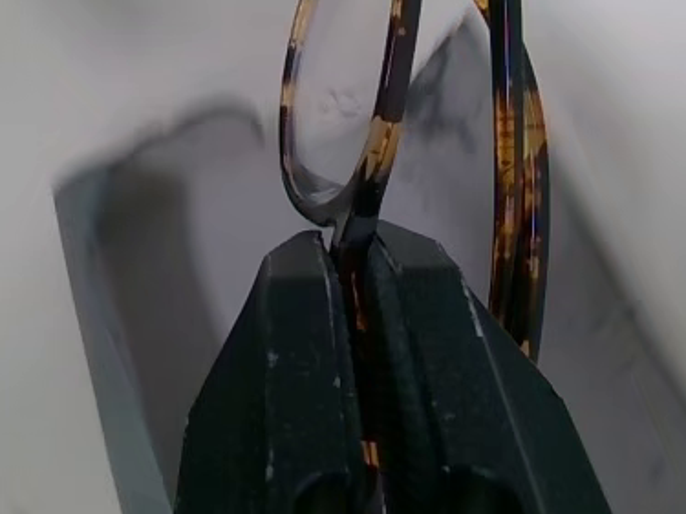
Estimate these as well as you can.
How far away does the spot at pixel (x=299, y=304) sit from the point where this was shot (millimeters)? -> Roughly 74 millimeters.
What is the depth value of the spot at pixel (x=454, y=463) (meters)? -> Roughly 0.060 meters.
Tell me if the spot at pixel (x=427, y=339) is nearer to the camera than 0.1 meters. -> Yes.
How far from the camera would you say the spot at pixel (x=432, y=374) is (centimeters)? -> Roughly 6.7 centimeters.
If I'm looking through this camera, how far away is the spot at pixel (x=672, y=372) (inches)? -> Roughly 7.3 inches.
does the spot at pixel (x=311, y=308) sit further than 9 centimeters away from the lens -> No.
